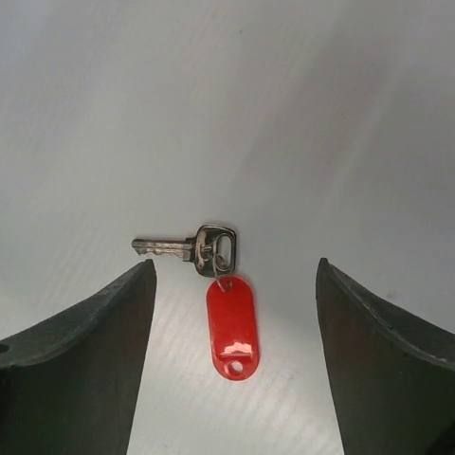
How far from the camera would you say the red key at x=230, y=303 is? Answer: approx. 0.192 metres
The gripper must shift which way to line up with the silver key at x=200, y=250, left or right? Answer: left
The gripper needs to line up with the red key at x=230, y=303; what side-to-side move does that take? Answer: left by 0.002 metres
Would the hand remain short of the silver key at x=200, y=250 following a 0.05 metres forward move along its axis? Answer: no
